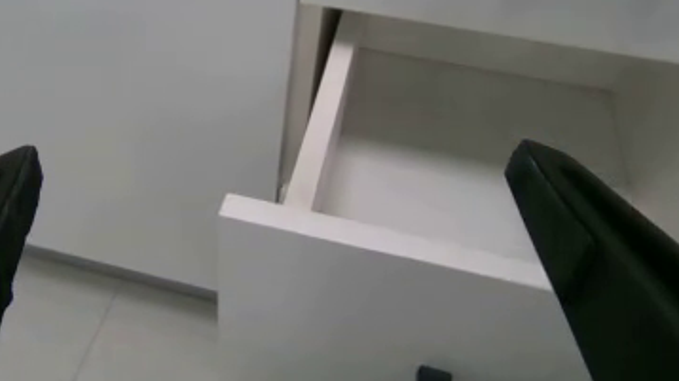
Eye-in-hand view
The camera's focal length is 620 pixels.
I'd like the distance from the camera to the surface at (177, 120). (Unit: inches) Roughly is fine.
23in
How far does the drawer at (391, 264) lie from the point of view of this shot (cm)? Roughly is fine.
35cm
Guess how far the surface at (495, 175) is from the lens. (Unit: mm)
642mm
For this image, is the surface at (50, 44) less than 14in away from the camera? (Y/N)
N
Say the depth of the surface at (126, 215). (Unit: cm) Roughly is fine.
68cm
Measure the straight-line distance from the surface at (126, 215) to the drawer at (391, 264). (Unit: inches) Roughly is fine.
17in
